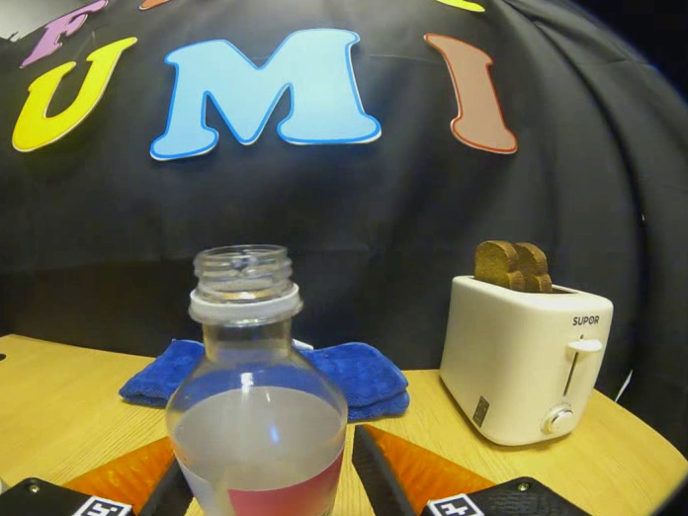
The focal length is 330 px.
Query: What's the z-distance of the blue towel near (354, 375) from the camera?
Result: 13.6 inches
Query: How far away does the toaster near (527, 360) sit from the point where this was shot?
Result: 8.7 inches
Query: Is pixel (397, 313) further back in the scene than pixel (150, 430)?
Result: Yes
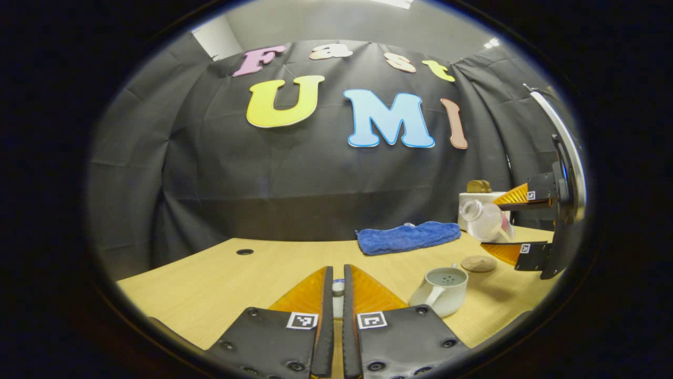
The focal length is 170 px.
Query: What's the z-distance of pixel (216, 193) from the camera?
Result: 21.9 inches
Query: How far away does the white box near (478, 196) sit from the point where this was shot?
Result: 17.7 inches
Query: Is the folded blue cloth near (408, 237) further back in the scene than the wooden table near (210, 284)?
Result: Yes
